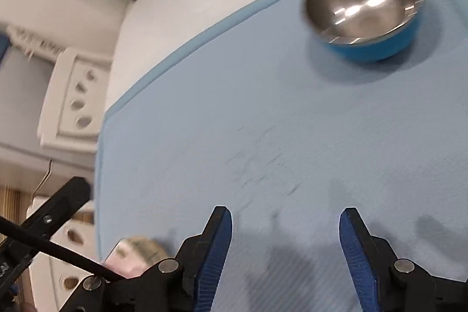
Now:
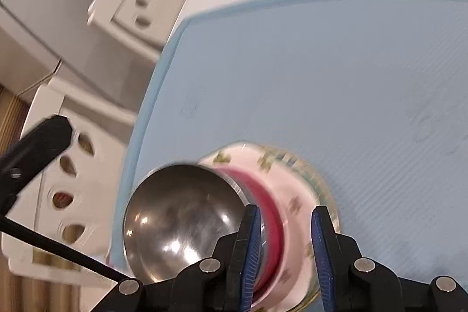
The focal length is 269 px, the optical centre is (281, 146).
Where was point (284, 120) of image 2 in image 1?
[160, 203]
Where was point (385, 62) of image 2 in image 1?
[218, 122]
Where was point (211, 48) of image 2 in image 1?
[119, 142]
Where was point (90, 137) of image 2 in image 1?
[79, 232]
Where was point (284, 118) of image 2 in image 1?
[160, 201]
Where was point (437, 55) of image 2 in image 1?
[266, 90]
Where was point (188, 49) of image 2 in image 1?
[109, 146]
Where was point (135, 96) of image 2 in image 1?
hidden
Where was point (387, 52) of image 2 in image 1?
[220, 108]
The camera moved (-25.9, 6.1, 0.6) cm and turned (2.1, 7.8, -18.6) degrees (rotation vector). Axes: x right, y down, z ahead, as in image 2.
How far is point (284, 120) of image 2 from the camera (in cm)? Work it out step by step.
Match in image 1: (160, 203)
Lens distortion: too large to triangulate
Depth by eye: about 33.9 cm
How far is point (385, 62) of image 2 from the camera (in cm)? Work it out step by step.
Match in image 1: (218, 122)
Lens distortion: too large to triangulate
Depth by eye: about 33.4 cm
